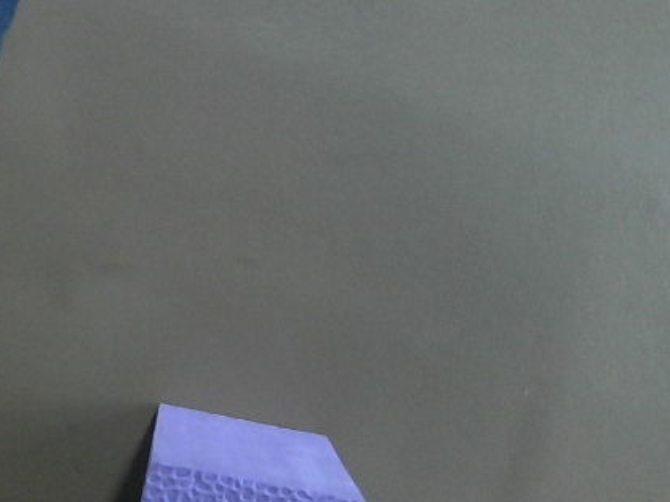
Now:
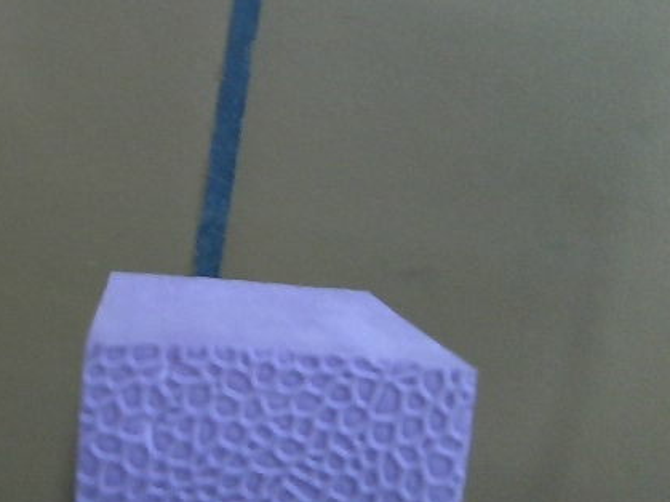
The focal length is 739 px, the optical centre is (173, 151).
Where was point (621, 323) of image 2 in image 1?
[295, 349]
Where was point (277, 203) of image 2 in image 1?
[0, 187]
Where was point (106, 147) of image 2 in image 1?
out of view
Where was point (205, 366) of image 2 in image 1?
moved
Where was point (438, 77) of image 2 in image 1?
[168, 94]
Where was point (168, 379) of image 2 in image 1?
moved
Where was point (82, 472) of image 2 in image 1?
moved
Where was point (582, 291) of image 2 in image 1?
[265, 314]
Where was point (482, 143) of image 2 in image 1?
[197, 161]
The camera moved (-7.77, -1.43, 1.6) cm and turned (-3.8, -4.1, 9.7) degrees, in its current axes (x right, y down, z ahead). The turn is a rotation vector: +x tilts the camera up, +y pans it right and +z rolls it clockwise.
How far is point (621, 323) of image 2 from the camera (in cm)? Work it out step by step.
Match in image 1: (295, 349)
Lens distortion: small
With the camera's turn undone = (295, 349) rotated by (3.8, 4.1, -9.7) degrees = (375, 273)
Shift in x = 375 - 621 = -246 px
Pixels from centre = 375 - 173 = 202 px
Depth = (focal length · move right - pixels from centre · move ahead) / shift = (739 · (-7.77) - 202 · 1.6) / (-246) = (-5742.03 - 323.2) / (-246) = -6065.23 / (-246) = 24.7 cm
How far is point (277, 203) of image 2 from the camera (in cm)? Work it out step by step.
Match in image 1: (0, 187)
Lens distortion: small
With the camera's turn undone = (0, 187) rotated by (3.8, 4.1, -9.7) degrees = (59, 162)
Shift in x = 59 - 277 = -218 px
Pixels from centre = 59 - 173 = -114 px
Depth = (focal length · move right - pixels from centre · move ahead) / shift = (739 · (-7.77) - (-114) · 1.6) / (-218) = (-5742.03 - (-182.4)) / (-218) = -5559.63 / (-218) = 25.5 cm
